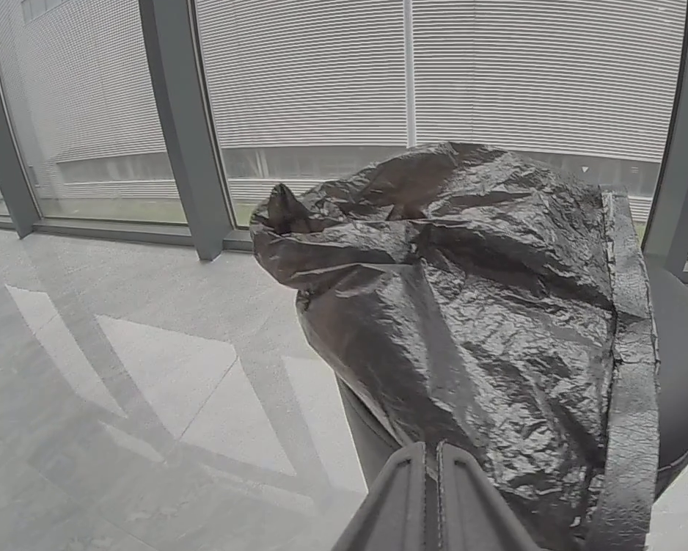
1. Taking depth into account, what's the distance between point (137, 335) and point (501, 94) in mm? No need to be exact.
1189 millimeters
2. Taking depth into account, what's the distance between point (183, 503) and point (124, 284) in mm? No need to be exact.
862 millimeters
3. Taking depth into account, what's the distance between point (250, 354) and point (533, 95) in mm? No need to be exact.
980 millimeters
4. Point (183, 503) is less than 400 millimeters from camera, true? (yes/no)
No
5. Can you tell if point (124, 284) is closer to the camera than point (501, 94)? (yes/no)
No
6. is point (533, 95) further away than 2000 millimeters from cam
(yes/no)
No
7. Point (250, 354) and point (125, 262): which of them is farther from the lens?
Point (125, 262)
